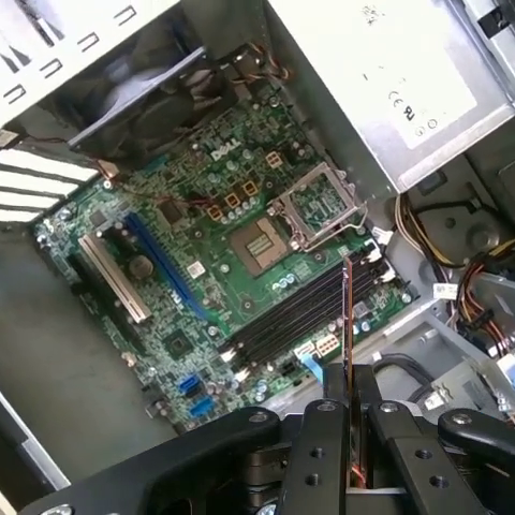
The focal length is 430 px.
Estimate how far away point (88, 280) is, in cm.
36.4
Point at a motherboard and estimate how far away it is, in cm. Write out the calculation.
Position in the image: (204, 258)
Endpoints: (113, 341), (349, 185)
Span in pixels = √((349 − 113)² + (341 − 185)²) = 283 px
Real span ≈ 24.6 cm
Depth = focal length × real span / span in pixels = 430 × 24.6 / 283 = 37.4 cm
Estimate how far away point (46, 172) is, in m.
0.305
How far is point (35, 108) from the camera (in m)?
0.210
